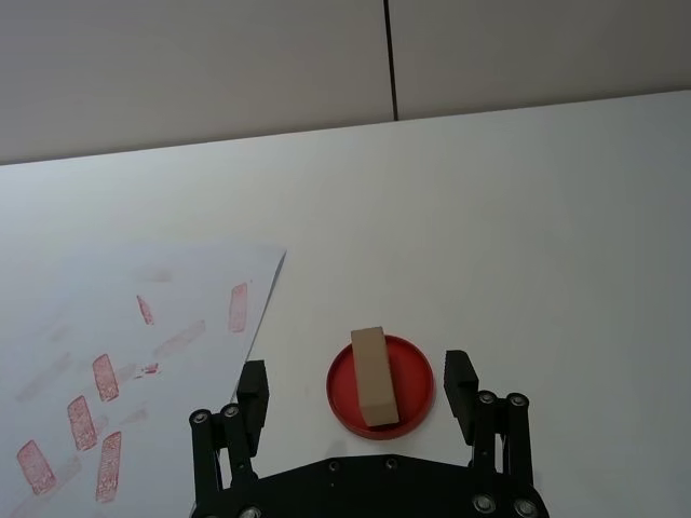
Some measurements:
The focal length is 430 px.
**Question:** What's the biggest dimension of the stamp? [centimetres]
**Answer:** I'd guess 5.3 cm.

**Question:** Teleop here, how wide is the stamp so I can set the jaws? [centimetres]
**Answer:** Roughly 1.8 cm.

